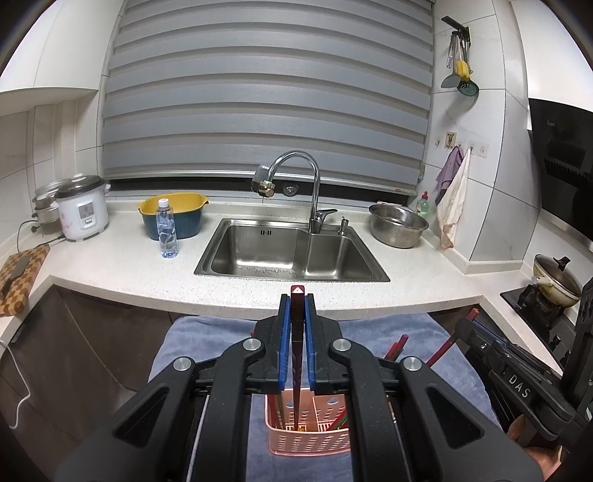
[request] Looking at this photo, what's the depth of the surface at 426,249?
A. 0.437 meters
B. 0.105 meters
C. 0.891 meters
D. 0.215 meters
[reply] C. 0.891 meters
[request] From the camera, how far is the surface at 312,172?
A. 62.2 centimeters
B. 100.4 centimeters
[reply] B. 100.4 centimeters
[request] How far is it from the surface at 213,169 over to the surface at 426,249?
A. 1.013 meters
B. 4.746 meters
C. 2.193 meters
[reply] A. 1.013 meters
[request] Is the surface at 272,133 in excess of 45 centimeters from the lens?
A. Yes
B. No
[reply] A. Yes
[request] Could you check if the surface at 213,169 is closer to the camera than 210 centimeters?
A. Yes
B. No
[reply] A. Yes
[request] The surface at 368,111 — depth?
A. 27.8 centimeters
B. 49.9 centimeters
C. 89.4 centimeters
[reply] C. 89.4 centimeters
